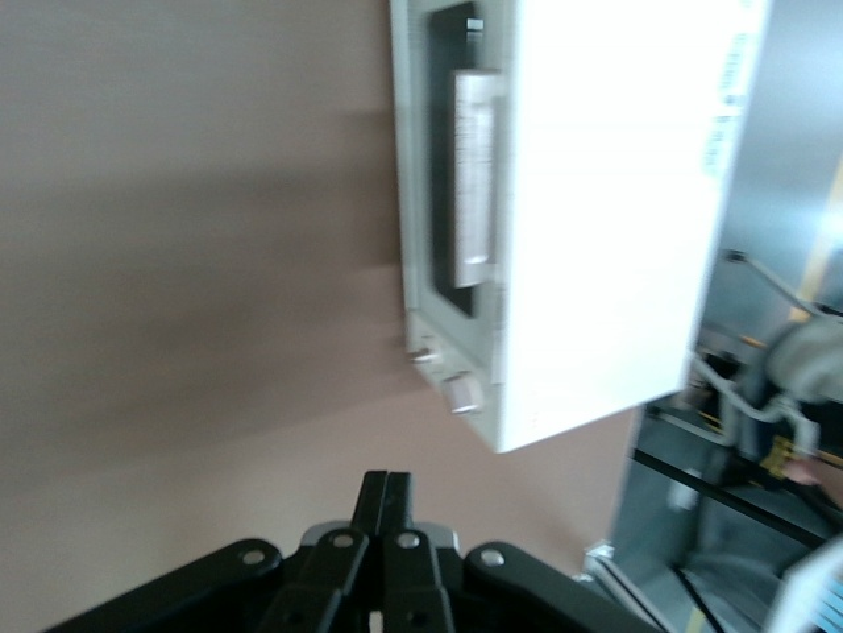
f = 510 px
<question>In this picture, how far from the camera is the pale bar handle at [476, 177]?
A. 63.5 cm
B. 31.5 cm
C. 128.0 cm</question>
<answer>B.</answer>
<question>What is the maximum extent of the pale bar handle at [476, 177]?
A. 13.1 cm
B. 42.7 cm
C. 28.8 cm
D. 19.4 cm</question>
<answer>A.</answer>
